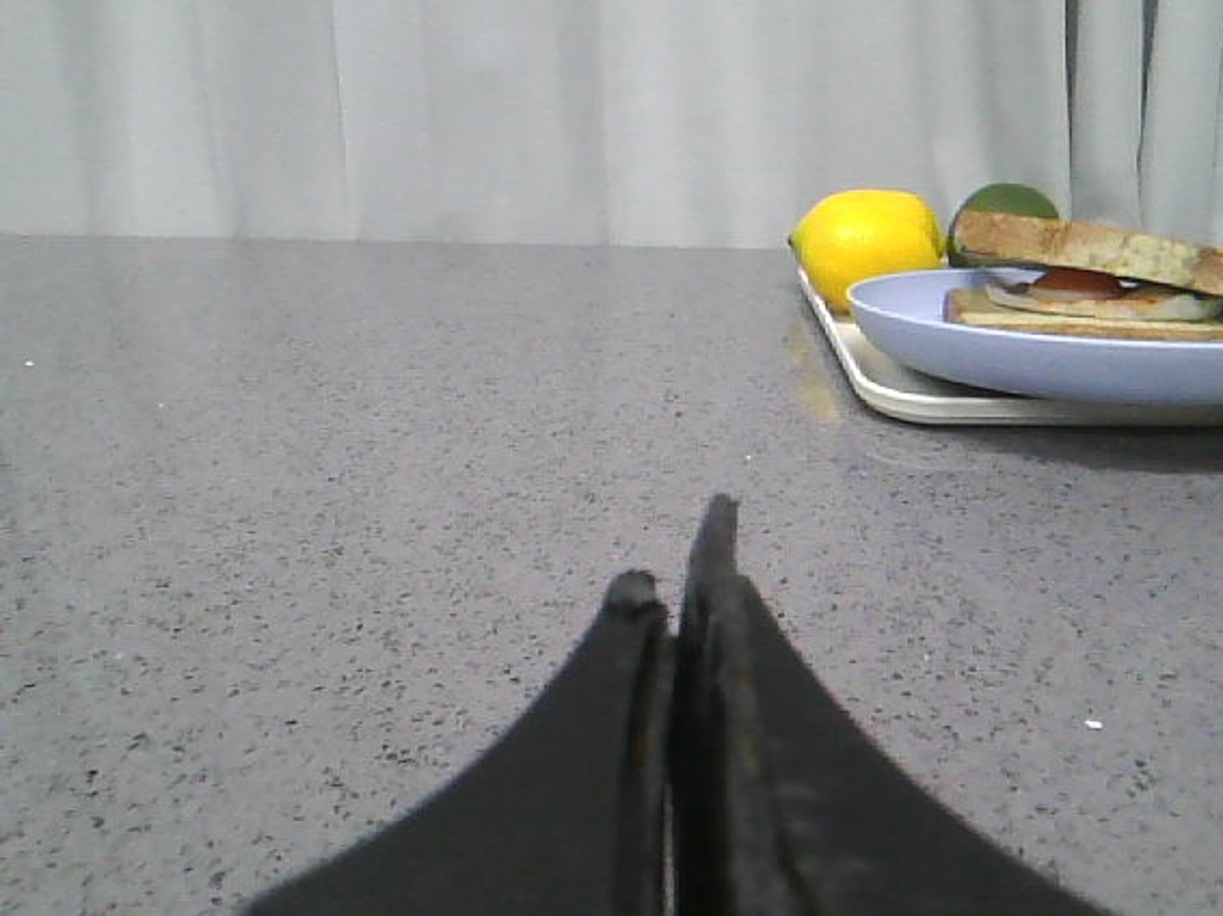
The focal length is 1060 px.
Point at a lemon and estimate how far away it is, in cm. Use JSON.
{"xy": [861, 234], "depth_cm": 58.7}
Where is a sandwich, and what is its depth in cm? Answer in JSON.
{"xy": [1120, 284], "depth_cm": 47.3}
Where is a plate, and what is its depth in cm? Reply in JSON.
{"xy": [962, 357], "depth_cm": 41.9}
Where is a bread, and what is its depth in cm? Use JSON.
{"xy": [990, 238], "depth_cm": 47.1}
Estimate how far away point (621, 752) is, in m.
0.08
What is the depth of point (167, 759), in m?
0.25
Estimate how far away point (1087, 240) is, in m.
0.46
